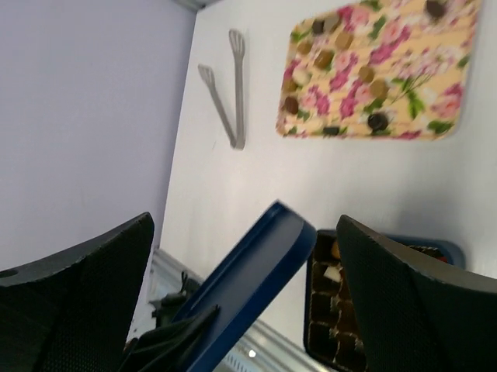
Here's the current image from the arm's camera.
(1) Which way should the end effector shift to line up with the tray seen at x=416, y=54, left or right?
Solution: right
(2) Quick sanity check: is the dark round seen at x=377, y=120 closer than 180mm to the end effector tips? Yes or no?
Solution: no
(3) How far does the arm still need to advance before the fingertips are even with the tray seen at x=416, y=54, in millimetres?
Solution: 313mm
